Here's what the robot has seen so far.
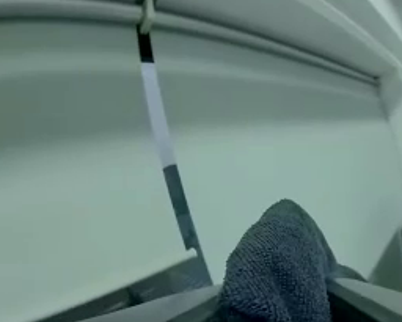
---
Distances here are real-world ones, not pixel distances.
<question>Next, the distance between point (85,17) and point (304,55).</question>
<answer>About 80.5 cm apart.</answer>
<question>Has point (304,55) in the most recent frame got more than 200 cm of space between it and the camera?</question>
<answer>No</answer>
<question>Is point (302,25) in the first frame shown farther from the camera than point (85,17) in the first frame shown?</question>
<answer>Yes</answer>
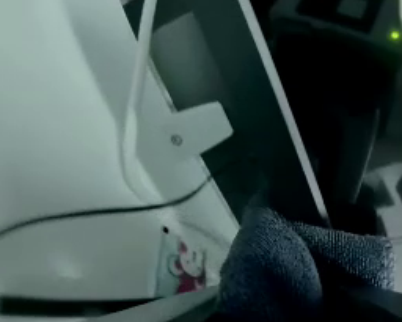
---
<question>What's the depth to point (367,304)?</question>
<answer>6.1 cm from the camera.</answer>
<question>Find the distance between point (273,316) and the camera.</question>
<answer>Estimated at 7.8 cm.</answer>
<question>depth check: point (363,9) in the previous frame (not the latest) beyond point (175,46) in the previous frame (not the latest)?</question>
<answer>Yes</answer>
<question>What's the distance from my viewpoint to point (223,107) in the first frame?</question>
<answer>Estimated at 65.3 cm.</answer>
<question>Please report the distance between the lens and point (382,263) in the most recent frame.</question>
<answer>7.6 cm.</answer>
